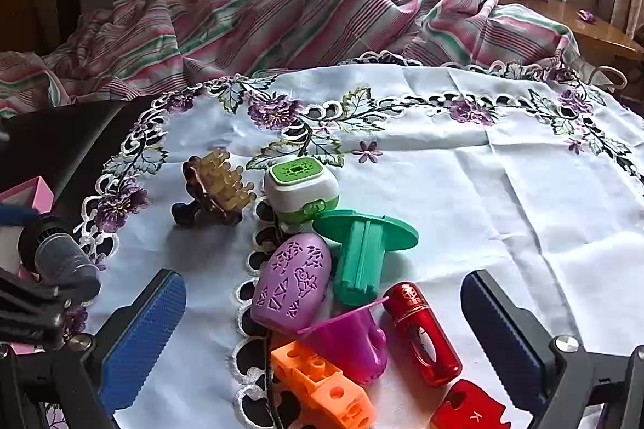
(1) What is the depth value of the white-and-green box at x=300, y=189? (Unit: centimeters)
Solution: Somewhere near 23.9 centimeters.
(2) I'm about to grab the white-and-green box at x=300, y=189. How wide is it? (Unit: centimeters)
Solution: Close to 5.2 centimeters.
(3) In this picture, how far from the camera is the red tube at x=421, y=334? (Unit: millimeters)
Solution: Approximately 182 millimeters.
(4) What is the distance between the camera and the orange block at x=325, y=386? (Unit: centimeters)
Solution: 14.5 centimeters.
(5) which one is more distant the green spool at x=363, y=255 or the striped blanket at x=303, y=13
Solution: The striped blanket is deeper.
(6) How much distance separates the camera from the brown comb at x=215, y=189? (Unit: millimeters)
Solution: Its depth is about 240 millimeters.
